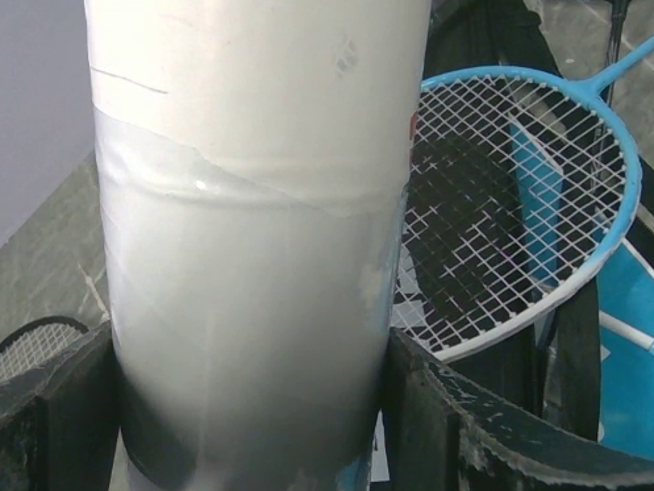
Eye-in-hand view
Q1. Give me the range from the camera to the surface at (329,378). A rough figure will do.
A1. 11 cm

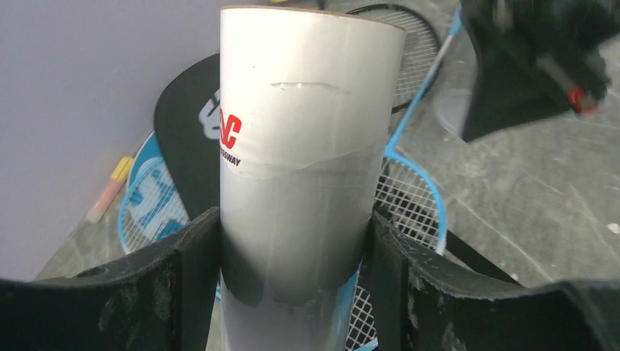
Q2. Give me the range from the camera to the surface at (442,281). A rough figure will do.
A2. 7 cm

